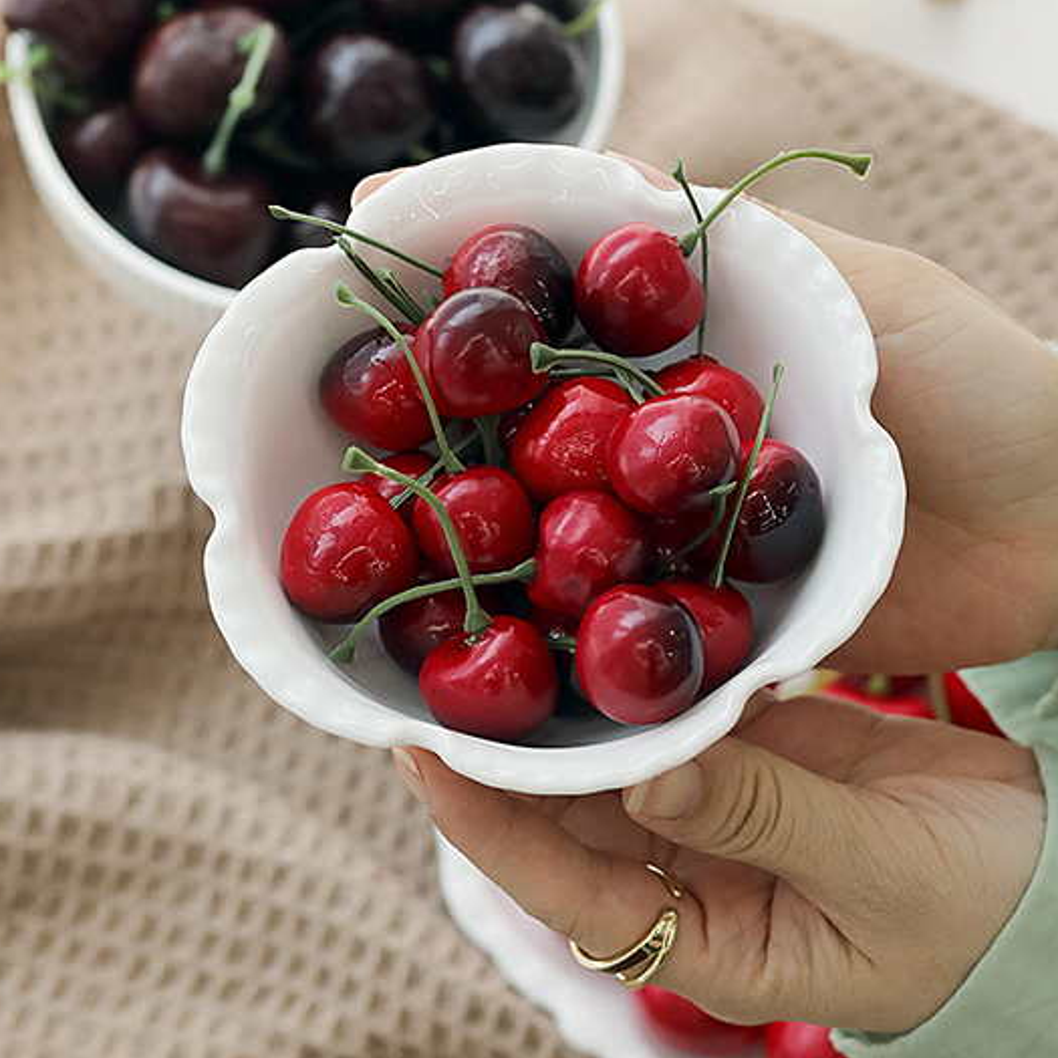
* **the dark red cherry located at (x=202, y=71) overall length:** 3 cm
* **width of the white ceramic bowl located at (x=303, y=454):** 11 cm
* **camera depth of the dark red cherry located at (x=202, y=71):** 53 cm
